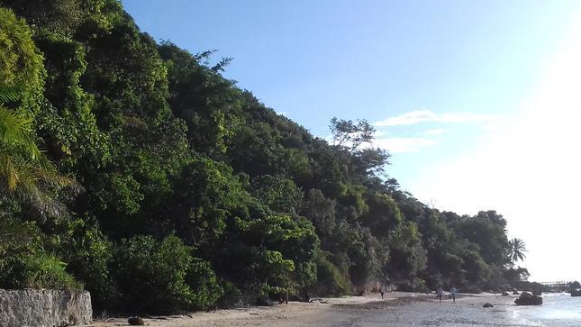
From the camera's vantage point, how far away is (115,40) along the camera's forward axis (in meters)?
24.7

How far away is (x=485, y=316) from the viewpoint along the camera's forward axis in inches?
1084

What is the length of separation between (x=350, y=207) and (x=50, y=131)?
3849cm

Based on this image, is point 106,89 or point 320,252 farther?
point 320,252

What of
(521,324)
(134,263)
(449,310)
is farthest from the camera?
(449,310)

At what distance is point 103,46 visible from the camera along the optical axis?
24712 mm

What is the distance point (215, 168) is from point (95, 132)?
810 cm

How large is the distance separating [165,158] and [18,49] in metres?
19.4

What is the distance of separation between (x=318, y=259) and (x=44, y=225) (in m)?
24.2

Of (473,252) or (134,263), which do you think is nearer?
(134,263)

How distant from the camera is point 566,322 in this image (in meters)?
24.6

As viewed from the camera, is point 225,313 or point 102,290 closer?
point 102,290

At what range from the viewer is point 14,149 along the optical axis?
10.8 metres

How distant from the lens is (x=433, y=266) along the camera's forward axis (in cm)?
7111

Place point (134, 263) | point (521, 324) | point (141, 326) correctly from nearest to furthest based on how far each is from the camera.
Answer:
point (141, 326) → point (134, 263) → point (521, 324)

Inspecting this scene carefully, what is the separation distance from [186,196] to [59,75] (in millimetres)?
7265

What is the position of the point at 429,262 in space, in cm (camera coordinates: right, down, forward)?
(1626, 1169, 7111)

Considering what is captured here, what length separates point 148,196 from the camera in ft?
75.0

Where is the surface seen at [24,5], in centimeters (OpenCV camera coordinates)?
(-971, -575, 2188)

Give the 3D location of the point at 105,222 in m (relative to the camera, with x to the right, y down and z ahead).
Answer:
(-6.55, 2.11, 20.95)

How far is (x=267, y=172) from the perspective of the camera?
44.4 m

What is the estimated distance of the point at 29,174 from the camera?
11215 millimetres

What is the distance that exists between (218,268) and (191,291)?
582cm
